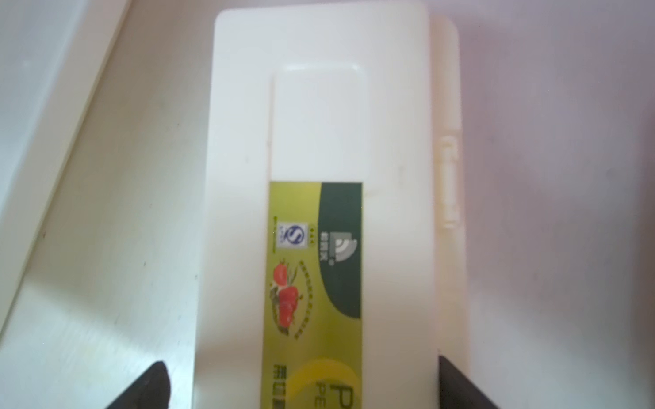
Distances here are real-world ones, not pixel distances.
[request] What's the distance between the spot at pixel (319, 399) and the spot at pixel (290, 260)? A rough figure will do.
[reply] about 4 centimetres
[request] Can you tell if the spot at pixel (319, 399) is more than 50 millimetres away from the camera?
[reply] yes
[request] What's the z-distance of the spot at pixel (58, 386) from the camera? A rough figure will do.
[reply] about 18 centimetres
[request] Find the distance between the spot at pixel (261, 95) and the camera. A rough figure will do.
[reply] about 10 centimetres
